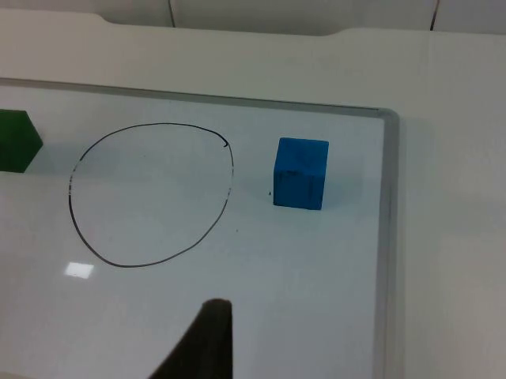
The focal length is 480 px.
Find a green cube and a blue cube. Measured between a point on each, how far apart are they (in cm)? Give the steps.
Green cube: pixel (20, 140), depth ~ 52.7 cm
Blue cube: pixel (301, 158), depth ~ 45.2 cm
Gap across the image ~ 29.9 cm
Depth gap = 52.7 - 45.2 = 7.5 cm
Straight-line distance = sqrt(gap across the image**2 + depth gap**2) = sqrt(29.9**2 + 7.5**2) = 30.8 cm
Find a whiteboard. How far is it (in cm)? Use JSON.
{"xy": [301, 272], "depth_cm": 43.1}
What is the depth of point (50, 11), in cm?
79.8
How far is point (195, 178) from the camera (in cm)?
51.6
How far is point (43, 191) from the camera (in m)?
0.519
